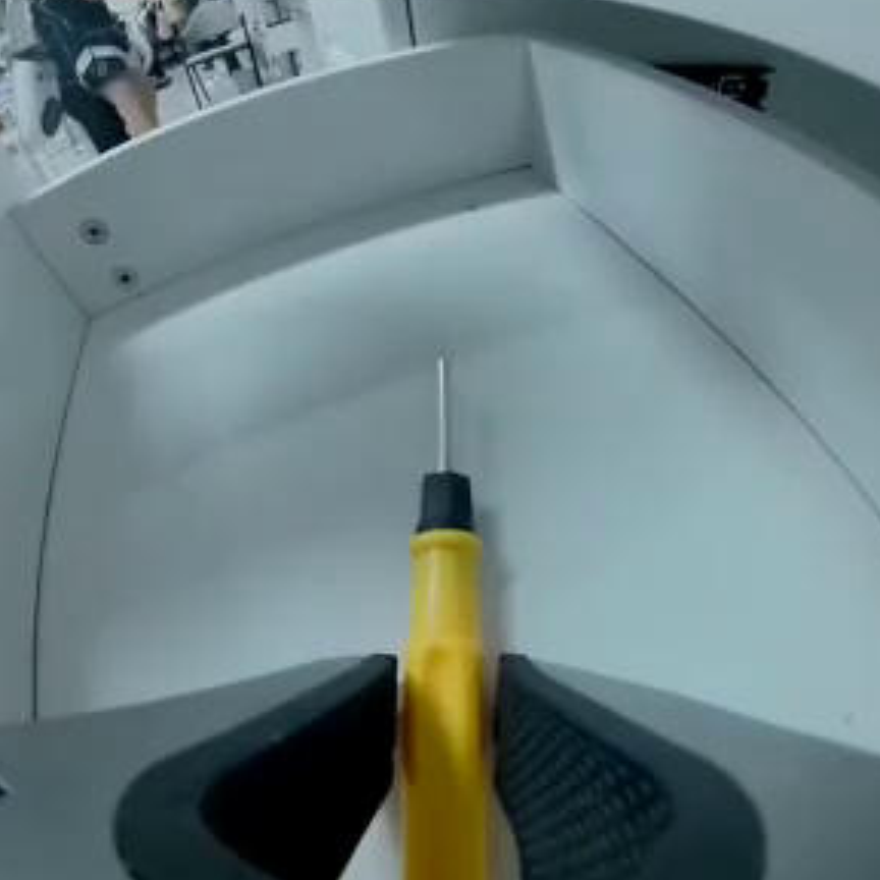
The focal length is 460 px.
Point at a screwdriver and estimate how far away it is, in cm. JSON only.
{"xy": [447, 579], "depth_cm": 11.7}
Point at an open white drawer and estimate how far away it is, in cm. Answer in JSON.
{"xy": [291, 178], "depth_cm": 22.7}
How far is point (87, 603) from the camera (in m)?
0.14
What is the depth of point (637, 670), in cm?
11.1
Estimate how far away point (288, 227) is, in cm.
24.8
